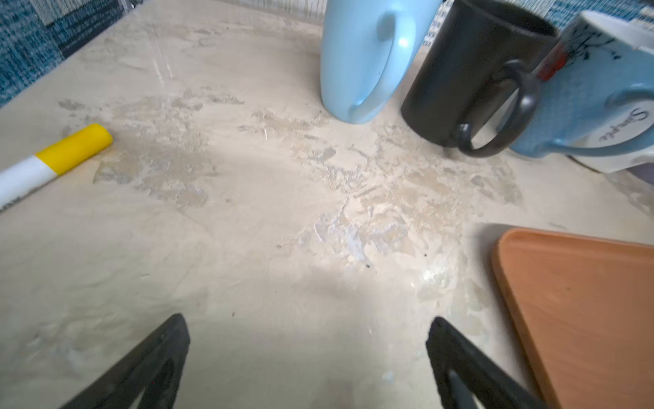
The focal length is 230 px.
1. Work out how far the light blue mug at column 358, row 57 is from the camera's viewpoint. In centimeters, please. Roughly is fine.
17 centimeters
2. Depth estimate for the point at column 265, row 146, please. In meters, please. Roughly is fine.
0.19 meters
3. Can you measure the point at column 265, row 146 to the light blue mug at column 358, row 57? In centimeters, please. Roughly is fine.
10 centimeters
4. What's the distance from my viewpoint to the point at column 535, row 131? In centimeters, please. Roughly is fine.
24 centimeters
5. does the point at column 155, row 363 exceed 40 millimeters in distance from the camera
Yes
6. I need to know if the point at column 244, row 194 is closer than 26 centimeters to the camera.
Yes
